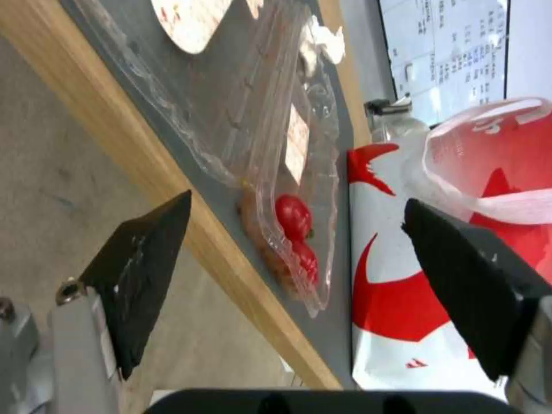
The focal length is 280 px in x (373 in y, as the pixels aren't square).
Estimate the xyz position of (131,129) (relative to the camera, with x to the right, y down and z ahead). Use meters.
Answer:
(-0.060, -0.024, 0.117)

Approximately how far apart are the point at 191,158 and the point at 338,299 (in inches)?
9.79

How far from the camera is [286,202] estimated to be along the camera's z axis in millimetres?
187

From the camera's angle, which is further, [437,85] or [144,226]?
[437,85]

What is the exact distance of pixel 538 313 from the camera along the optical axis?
0.227 feet

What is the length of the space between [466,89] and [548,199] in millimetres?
3227

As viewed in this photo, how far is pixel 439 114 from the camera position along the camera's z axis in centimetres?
347.6

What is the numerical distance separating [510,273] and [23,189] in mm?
900

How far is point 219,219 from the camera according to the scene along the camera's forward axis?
0.159 m

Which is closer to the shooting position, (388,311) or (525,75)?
(388,311)

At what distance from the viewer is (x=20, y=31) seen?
97 millimetres

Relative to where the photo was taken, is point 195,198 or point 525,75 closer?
point 195,198

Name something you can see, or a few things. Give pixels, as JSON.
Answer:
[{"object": "tray", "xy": [271, 132]}]

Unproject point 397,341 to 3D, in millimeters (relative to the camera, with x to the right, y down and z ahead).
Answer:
(139, 114, 316)

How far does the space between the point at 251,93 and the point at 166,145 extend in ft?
0.304

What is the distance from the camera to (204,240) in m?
0.155

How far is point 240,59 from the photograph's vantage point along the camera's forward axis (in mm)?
200

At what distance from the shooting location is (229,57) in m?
0.186
